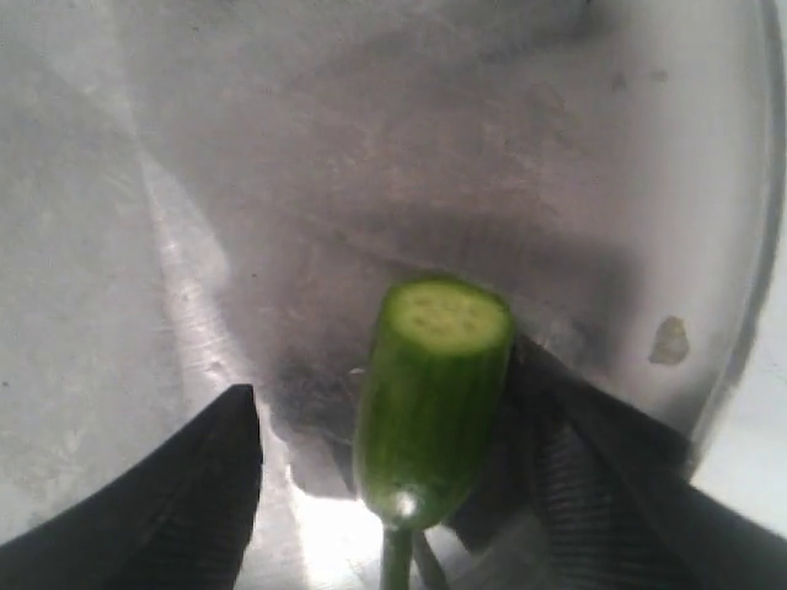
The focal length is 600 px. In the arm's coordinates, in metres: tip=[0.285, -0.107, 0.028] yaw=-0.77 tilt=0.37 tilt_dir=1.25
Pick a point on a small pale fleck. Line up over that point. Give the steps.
Small pale fleck: pixel (670, 341)
Spot straight below the gripper: (400, 428)
Error right in the image ≈ 0.051 m
Error up in the image ≈ 0.018 m
Image right, in the arm's axes = (cos(yaw), sin(yaw)) = (cos(-0.77), sin(-0.77)) = (0.718, -0.696)
Image up, in the arm's axes = (-sin(yaw), cos(yaw)) = (0.696, 0.718)
Move = error right * image right + error up * image up = 0.051 * (0.718, -0.696) + 0.018 * (0.696, 0.718) = (0.049, -0.023) m
Goal = tip + move = (0.285, -0.107) + (0.049, -0.023) = (0.334, -0.130) m
Length of the move = sqrt(0.049^2 + (-0.023)^2) = 0.054 m
Lined up to begin with (within 0.02 m)? 0.054 >= 0.02, so no
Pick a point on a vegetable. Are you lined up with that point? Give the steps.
Vegetable: pixel (433, 392)
Spot straight below the gripper: (400, 428)
Error right in the image ≈ 0.009 m
Error up in the image ≈ 0.011 m
Image right, in the arm's axes = (cos(yaw), sin(yaw)) = (cos(-0.77), sin(-0.77)) = (0.718, -0.696)
Image up, in the arm's axes = (-sin(yaw), cos(yaw)) = (0.696, 0.718)
Move = error right * image right + error up * image up = 0.009 * (0.718, -0.696) + 0.011 * (0.696, 0.718) = (0.014, 0.002) m
Goal = tip + move = (0.285, -0.107) + (0.014, 0.002) = (0.299, -0.105) m
Length of the move = sqrt(0.014^2 + 0.002^2) = 0.014 m
Lined up (within 0.02 m)? 0.014 < 0.02, so yes
